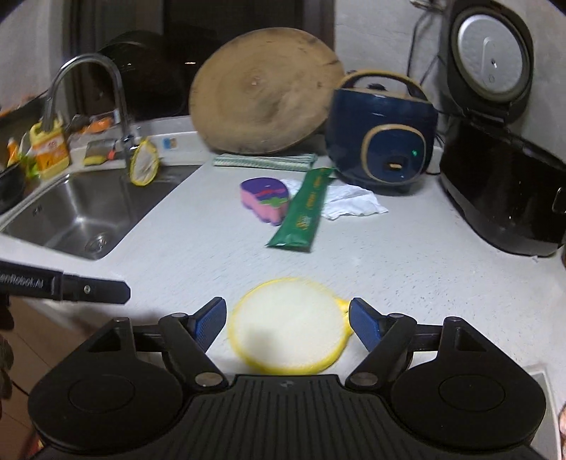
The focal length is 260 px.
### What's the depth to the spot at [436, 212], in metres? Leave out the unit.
0.422

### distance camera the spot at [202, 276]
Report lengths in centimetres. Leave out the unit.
30.1

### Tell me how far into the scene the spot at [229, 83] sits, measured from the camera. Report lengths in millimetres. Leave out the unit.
565

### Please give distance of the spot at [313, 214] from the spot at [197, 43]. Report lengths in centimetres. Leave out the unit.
68.7

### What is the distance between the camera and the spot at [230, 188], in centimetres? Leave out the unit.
49.3

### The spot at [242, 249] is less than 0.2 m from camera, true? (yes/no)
No

